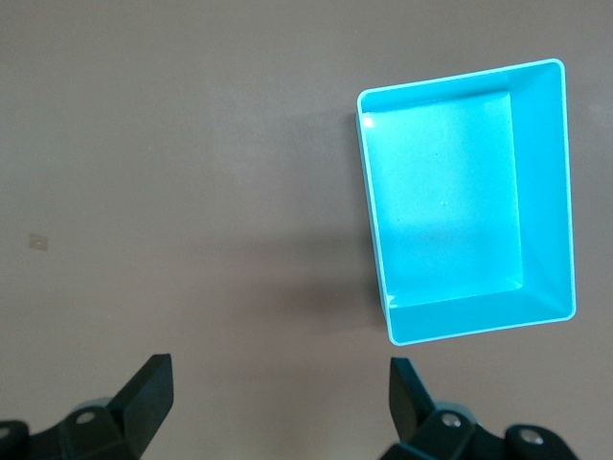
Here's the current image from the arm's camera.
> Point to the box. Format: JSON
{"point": [469, 201]}
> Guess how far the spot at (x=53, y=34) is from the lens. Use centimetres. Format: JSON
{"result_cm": 51.8}
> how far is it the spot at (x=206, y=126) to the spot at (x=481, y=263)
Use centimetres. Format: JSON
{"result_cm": 45.6}
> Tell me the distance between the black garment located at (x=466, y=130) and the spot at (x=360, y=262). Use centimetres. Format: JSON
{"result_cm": null}
